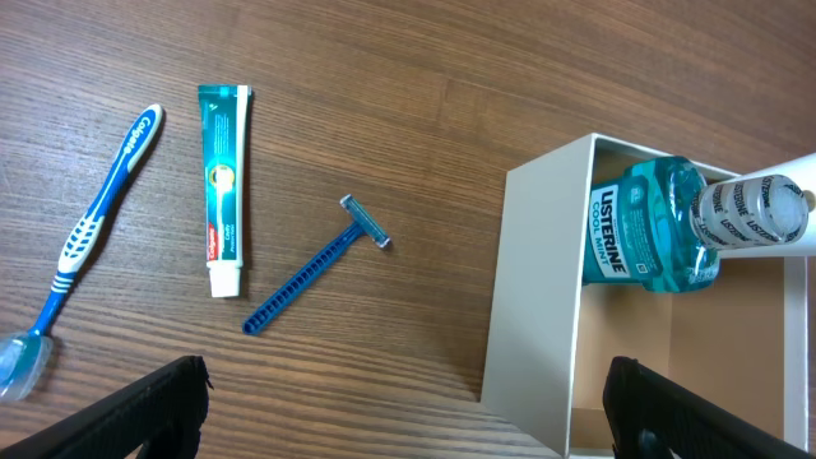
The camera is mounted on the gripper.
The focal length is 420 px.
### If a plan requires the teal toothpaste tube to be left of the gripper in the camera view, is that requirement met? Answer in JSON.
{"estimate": "yes"}

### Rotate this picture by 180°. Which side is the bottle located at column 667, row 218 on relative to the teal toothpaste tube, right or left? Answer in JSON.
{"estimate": "left"}

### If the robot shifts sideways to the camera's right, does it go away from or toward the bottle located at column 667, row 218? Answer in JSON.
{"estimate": "toward"}

